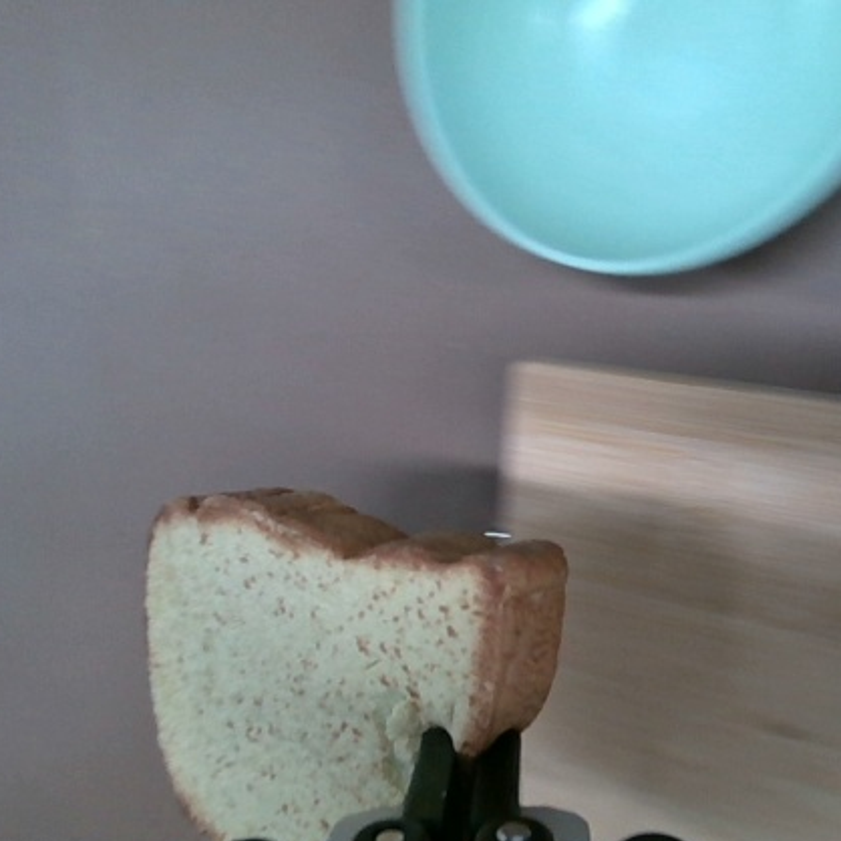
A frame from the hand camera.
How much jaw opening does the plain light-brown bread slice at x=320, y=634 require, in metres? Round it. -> Approximately 0.07 m
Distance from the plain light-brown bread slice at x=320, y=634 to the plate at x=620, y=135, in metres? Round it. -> Approximately 0.17 m
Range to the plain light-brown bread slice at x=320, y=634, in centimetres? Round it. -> Approximately 17 cm
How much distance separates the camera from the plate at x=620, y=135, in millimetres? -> Approximately 236 mm
